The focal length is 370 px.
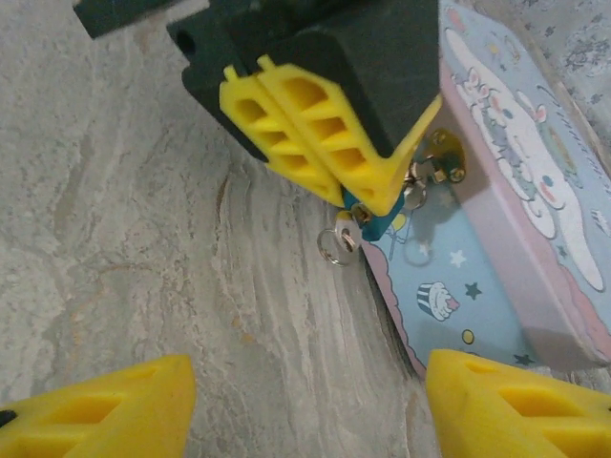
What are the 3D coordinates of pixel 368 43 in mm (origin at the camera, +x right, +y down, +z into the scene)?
(13, -38, 76)

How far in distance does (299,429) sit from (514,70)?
21.0cm

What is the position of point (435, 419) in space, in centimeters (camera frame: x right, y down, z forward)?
(3.1, 4.6, 9.0)

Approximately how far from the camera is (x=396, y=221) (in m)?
0.167

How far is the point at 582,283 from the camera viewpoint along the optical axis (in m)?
0.143

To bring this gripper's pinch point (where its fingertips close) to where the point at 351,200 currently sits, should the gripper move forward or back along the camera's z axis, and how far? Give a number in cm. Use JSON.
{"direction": "forward", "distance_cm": 3.2}

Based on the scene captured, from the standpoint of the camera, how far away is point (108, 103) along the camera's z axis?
0.529ft

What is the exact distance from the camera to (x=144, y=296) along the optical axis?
136mm

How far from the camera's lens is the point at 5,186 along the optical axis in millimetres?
129

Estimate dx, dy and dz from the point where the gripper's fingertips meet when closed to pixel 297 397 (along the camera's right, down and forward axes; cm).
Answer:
(-0.5, 3.2, 5.5)

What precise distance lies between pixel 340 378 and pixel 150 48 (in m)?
0.182

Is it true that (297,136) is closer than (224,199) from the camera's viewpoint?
Yes

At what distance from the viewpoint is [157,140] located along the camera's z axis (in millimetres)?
165

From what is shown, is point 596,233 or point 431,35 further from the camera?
point 596,233

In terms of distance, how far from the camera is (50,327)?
0.119 m

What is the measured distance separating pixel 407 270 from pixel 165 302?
0.103m

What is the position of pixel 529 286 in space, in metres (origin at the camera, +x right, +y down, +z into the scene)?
(0.079, 0.020, 0.132)

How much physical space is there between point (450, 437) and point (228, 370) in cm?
8.5

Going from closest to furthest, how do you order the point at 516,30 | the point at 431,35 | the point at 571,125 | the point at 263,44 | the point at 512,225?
the point at 263,44, the point at 431,35, the point at 512,225, the point at 571,125, the point at 516,30

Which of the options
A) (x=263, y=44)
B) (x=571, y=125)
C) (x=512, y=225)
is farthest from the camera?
(x=571, y=125)

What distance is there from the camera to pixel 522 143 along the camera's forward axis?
0.545 ft

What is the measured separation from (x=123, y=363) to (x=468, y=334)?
13.1 centimetres

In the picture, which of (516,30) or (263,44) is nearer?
(263,44)

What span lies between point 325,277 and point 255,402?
0.210 ft

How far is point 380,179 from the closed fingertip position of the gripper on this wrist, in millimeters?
55

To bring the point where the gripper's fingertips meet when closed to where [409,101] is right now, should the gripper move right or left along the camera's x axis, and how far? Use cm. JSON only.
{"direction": "right", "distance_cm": 2.5}

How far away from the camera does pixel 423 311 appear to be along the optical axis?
166 millimetres
